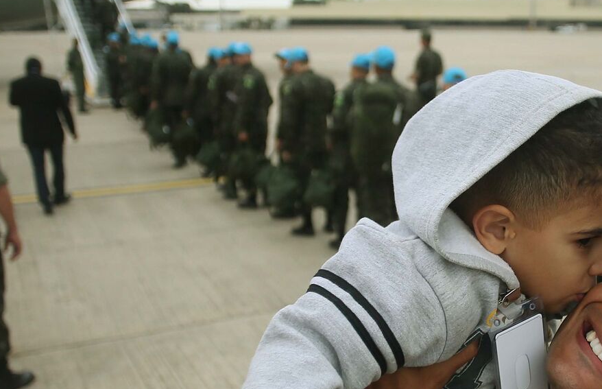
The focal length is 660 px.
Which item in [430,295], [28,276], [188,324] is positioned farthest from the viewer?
[28,276]

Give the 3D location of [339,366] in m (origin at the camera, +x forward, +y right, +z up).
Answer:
(0.99, 0.06, -0.26)

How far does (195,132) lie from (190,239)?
3244 millimetres

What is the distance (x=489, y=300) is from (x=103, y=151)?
11457 millimetres

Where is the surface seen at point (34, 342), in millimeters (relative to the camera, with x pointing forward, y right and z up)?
(4897, -1838, -1056)

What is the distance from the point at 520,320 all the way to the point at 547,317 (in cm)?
21

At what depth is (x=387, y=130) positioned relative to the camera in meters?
6.45

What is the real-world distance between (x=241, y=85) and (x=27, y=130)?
7.79 feet

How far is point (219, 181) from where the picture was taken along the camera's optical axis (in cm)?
934

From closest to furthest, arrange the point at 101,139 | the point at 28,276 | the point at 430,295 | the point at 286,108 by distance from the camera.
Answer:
the point at 430,295 < the point at 28,276 < the point at 286,108 < the point at 101,139

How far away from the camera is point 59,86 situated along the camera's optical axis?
813 cm

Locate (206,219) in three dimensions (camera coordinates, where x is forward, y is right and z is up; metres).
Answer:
(7.79, -1.04, -0.31)

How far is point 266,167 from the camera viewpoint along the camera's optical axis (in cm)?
798

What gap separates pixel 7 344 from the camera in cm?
421

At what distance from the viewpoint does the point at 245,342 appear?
4653 millimetres

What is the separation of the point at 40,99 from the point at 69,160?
10.6 feet

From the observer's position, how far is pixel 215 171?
346 inches

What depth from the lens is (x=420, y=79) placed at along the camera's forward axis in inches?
496

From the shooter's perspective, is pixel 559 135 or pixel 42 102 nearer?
pixel 559 135

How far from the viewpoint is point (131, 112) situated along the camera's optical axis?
14715 millimetres

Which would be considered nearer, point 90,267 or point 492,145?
point 492,145

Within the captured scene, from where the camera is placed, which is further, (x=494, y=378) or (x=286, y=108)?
(x=286, y=108)

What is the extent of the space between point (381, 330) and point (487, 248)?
0.89ft
